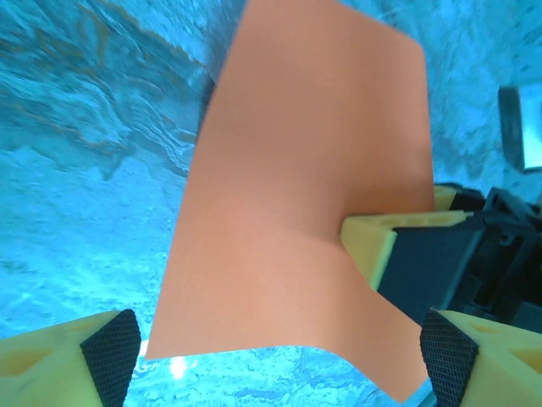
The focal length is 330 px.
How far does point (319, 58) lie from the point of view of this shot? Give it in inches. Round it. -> About 7 inches.
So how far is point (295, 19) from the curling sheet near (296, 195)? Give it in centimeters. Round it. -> About 10 centimeters.
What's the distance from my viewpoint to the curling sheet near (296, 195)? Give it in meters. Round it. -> About 0.18 meters.
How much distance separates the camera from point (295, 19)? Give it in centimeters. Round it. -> About 18 centimeters.
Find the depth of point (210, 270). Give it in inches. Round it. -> About 7 inches.
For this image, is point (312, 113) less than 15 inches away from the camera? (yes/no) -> Yes.
